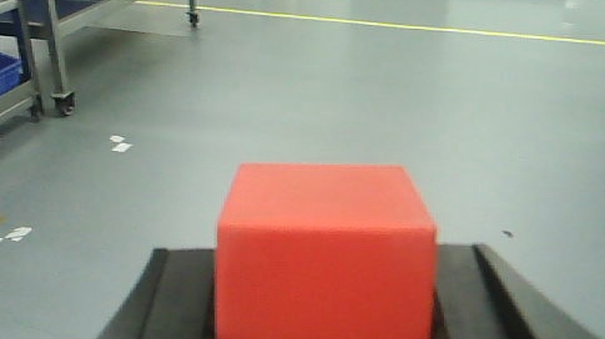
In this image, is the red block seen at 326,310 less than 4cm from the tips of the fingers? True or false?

True.

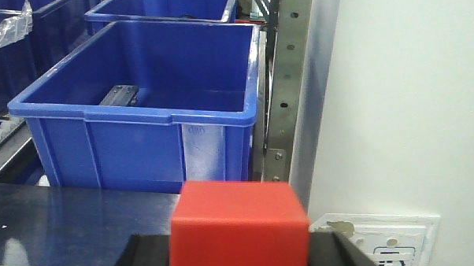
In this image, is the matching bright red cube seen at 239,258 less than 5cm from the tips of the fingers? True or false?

True.

